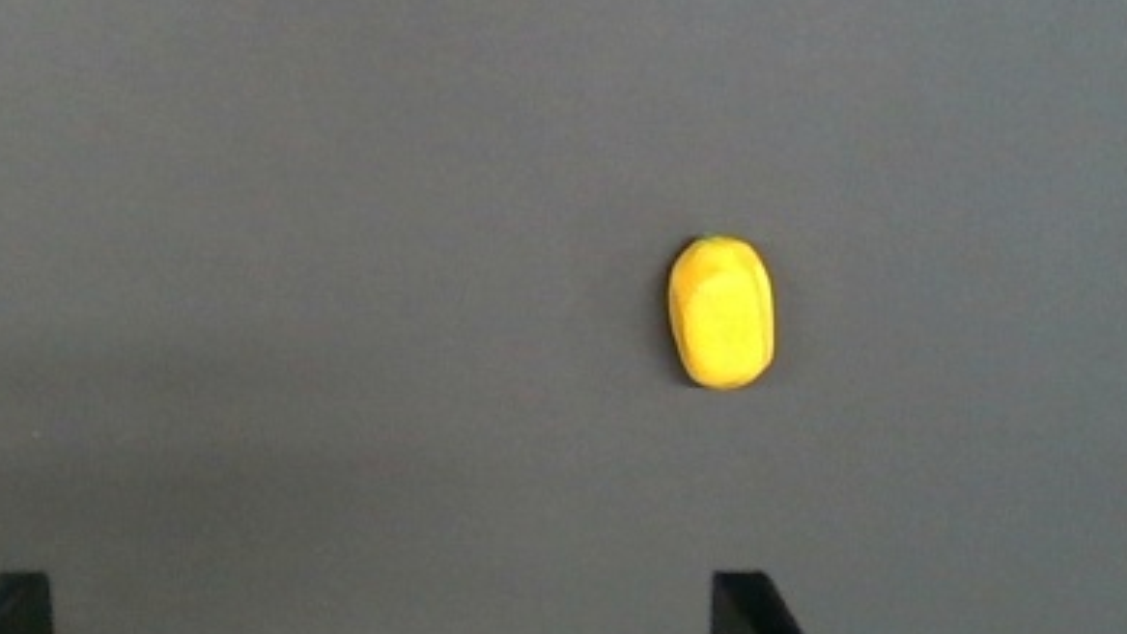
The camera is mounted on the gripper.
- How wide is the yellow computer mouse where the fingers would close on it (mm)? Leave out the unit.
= 50
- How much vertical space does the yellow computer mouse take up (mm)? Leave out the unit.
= 41
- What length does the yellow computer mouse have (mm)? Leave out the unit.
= 75
